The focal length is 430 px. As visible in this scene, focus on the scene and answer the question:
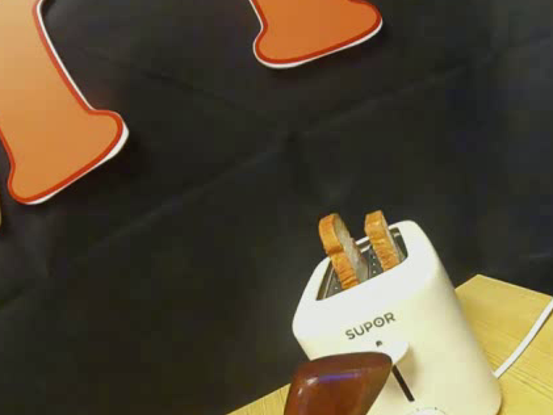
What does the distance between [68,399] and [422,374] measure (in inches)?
17.77

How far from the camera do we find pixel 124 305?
44.1cm

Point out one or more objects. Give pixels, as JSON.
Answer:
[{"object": "white toaster", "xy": [398, 353]}]

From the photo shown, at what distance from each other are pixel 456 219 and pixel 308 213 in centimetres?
20.0

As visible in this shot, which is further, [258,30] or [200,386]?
[200,386]

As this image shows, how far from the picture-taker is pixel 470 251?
1.704 feet

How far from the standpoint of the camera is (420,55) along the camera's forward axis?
0.458 metres

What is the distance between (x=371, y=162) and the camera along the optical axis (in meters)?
0.470

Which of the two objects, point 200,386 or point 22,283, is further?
point 200,386

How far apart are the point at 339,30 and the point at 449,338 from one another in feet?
1.252

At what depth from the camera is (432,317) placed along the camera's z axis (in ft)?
0.840

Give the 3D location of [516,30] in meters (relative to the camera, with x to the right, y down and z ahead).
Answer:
(0.292, -0.272, 0.424)

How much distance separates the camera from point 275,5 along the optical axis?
423mm

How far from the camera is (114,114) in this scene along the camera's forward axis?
1.338 feet

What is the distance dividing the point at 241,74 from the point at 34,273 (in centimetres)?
33.6

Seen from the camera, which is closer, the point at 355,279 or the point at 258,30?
the point at 355,279

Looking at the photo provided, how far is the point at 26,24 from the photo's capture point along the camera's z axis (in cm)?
37.6

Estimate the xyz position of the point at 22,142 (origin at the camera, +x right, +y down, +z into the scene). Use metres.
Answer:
(-0.271, -0.092, 0.388)
